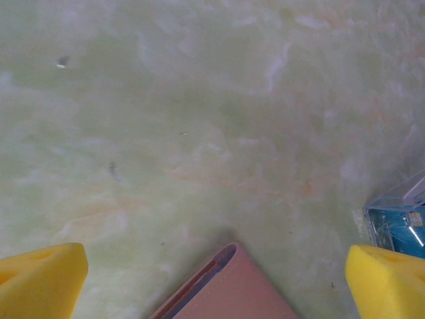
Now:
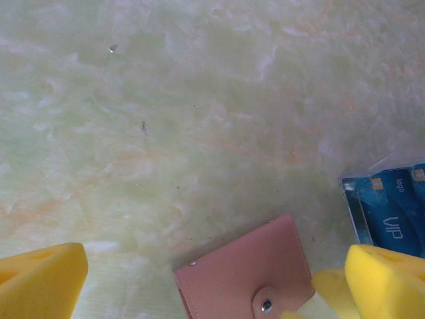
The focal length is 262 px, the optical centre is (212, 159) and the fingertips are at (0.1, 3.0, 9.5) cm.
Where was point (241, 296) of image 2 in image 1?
out of view
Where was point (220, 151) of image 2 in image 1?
[216, 190]
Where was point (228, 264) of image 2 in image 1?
out of view
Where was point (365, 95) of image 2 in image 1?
[398, 100]
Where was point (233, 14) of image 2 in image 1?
[231, 3]
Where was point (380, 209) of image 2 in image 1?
[416, 249]
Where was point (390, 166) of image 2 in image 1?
out of view
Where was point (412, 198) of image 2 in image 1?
out of view
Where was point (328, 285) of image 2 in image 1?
out of view
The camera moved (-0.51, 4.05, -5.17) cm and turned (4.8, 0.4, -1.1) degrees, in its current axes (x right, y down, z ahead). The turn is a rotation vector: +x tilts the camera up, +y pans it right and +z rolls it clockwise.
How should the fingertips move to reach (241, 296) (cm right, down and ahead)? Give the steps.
In image 1: out of view, so can't triangulate
Depth ≈ 19.5 cm
Right of the camera = (x - centre x) · depth / focal length = (241 - 212) · 19.5 / 262 = 2.2 cm
Down from the camera = (y - centre y) · depth / focal length = (296 - 159) · 19.5 / 262 = 10.2 cm
Offset = (right, down, depth) - fingertips = (2.2, 10.2, 19.5) - (0.1, 3.0, 9.5) = (2.1, 7.2, 10.0) cm
If I closed now, would that point be between the fingertips? no
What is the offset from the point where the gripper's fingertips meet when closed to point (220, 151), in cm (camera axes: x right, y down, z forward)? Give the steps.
In image 1: (216, 190)
Lens distortion: small
Without the rotation = (216, 190) rotated by (-4.8, -0.4, 1.1) degrees = (213, 213)
Parallax in y = 213 - 151 = 62 px
Pixels from centre = 213 - 159 = 54 px
Depth = (focal length · move down - pixels from centre · move ahead) / parallax = (262 · 4.05 - 54 · (-5.17)) / 62 = (1061.1 - (-279.18)) / 62 = 1340.28 / 62 = 21.6 cm
Right of the camera = (x - centre x) · depth / focal length = (220 - 212) · 21.6 / 262 = 0.7 cm
Down from the camera = (y - centre y) · depth / focal length = (151 - 159) · 21.6 / 262 = -0.7 cm
Offset = (right, down, depth) - fingertips = (0.7, -0.7, 21.6) - (0.1, 3.0, 9.5) = (0.6, -3.7, 12.1) cm
If I closed now, would that point be between the fingertips? no
